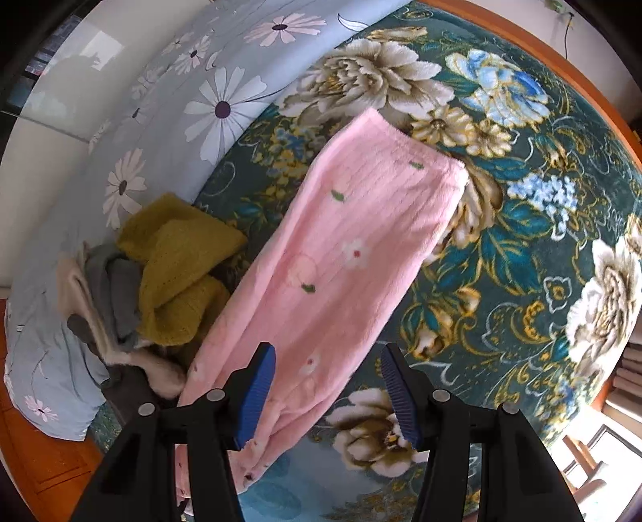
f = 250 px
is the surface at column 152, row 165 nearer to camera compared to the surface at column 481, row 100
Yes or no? no
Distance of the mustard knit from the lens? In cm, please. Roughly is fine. 27 cm
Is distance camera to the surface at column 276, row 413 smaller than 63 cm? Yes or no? yes
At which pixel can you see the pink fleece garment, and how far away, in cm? column 341, row 257, 28 cm
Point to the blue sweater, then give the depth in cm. I can't find the blue sweater in this picture.
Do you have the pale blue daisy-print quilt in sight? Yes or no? yes
